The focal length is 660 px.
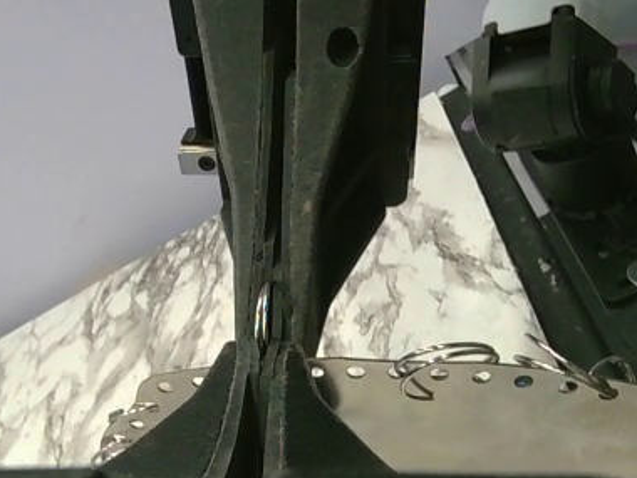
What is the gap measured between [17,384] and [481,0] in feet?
2.281

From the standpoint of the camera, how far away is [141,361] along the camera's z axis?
2.198ft

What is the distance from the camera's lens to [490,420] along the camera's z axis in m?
0.159

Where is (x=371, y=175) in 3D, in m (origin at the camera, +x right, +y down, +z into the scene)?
(0.016, -0.019, 0.204)

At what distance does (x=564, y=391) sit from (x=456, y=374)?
0.026 meters

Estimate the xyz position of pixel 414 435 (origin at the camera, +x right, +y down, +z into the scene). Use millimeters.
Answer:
(24, 49, 163)

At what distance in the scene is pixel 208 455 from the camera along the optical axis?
82mm

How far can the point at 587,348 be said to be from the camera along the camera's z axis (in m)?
0.421

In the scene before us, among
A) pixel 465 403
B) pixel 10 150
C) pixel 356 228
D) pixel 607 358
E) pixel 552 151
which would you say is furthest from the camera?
pixel 10 150

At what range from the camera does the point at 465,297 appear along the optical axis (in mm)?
496

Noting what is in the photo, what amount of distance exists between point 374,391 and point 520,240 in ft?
1.269

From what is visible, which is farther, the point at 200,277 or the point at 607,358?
the point at 200,277

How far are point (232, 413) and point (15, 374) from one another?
81.0 centimetres

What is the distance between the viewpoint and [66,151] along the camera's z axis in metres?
0.776

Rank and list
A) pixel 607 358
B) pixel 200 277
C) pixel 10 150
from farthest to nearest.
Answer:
pixel 10 150
pixel 200 277
pixel 607 358

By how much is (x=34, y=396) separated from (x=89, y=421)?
0.457 feet

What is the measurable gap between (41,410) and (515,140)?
1.911 ft

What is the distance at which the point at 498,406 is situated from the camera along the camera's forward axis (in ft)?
0.516

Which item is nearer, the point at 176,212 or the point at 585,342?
the point at 585,342

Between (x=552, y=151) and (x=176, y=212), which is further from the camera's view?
(x=176, y=212)

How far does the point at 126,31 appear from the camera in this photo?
0.698 m

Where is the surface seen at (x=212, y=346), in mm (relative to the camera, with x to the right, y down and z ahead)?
(-103, 103, 625)

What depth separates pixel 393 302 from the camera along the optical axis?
533 mm
